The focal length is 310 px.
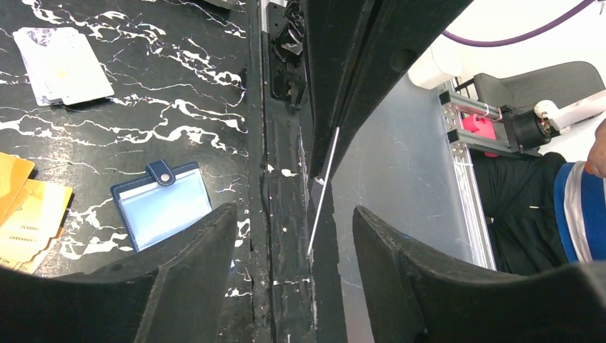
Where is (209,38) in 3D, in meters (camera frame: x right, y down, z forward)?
(-0.139, -0.217, 0.489)

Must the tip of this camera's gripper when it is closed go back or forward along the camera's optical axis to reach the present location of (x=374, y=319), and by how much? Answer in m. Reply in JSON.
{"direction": "back", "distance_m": 0.039}

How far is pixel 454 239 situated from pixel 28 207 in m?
0.730

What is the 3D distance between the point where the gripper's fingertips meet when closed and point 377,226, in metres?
0.050

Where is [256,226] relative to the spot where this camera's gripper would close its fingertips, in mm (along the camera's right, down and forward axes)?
(-58, 59, 307)

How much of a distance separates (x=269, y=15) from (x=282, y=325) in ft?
1.697

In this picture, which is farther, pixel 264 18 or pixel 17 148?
pixel 264 18

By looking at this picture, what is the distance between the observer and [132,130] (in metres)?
0.392

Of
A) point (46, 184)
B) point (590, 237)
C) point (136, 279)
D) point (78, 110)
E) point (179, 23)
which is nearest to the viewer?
point (136, 279)

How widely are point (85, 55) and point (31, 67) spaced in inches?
2.19

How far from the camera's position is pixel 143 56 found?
16.73 inches

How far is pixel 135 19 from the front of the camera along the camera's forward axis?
434 mm

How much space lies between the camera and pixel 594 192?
0.813 meters

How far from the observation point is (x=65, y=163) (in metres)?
0.345

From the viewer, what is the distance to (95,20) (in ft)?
1.326

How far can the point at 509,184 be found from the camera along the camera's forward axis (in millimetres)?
905

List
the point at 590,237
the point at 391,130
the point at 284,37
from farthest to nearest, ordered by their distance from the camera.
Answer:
the point at 590,237 > the point at 391,130 > the point at 284,37

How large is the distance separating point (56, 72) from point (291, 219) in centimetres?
35.1

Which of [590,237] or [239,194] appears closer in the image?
[239,194]

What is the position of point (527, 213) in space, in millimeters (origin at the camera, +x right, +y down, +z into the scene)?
(657, 111, 871)

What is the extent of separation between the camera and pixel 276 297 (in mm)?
434

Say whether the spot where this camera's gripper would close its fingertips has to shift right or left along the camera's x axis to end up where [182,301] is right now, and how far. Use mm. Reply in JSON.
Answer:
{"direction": "left", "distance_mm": 29}

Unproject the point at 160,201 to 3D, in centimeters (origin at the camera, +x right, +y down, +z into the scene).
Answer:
(-16.1, 3.2, 36.2)

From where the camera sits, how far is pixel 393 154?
646 mm

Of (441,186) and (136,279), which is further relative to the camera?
(441,186)

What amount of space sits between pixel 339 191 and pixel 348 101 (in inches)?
16.71

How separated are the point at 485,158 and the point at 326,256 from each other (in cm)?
69.3
